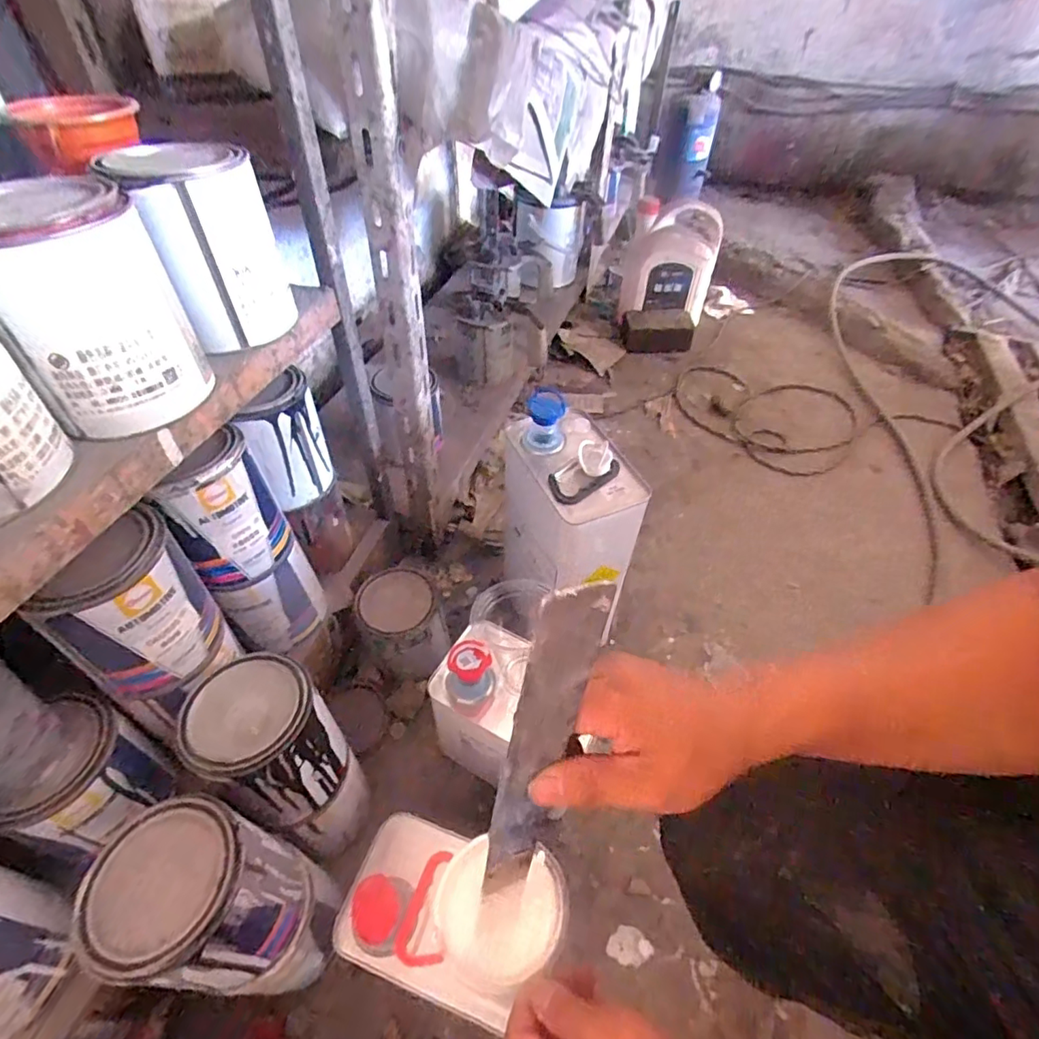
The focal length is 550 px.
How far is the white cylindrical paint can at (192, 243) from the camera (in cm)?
42.9
